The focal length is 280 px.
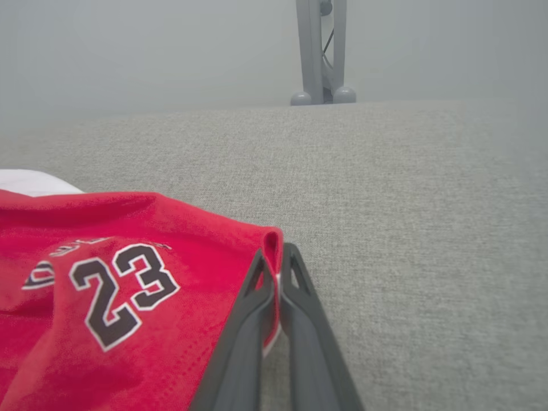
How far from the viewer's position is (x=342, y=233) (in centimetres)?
14.8

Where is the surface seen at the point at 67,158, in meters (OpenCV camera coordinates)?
(-0.188, -0.043, 0.250)

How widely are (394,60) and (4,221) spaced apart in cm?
51.4

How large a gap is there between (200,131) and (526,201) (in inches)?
9.30

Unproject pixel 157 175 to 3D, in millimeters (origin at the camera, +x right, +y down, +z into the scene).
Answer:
(-86, -22, 207)

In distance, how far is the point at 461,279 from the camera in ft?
0.40

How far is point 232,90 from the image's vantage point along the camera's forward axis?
1.710ft

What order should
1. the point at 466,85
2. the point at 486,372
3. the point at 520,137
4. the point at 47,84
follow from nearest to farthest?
the point at 486,372 → the point at 520,137 → the point at 466,85 → the point at 47,84

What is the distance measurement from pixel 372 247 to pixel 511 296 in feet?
0.19

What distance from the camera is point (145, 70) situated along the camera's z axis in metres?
0.51

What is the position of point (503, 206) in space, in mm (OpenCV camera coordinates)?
(122, 1, 148)

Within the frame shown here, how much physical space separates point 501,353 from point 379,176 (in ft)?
0.35

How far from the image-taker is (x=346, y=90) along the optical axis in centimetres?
49.6

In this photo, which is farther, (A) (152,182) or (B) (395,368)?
(A) (152,182)

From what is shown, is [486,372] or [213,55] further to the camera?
[213,55]

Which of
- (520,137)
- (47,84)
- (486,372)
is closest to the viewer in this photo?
(486,372)

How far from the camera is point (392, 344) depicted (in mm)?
109

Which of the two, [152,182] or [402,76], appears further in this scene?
[402,76]

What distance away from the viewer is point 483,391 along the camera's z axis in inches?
3.73

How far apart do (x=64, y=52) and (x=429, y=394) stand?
2.272ft

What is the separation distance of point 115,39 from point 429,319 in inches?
23.55

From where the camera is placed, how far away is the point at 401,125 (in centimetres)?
21.8

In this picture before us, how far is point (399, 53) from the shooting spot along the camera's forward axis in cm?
43.8
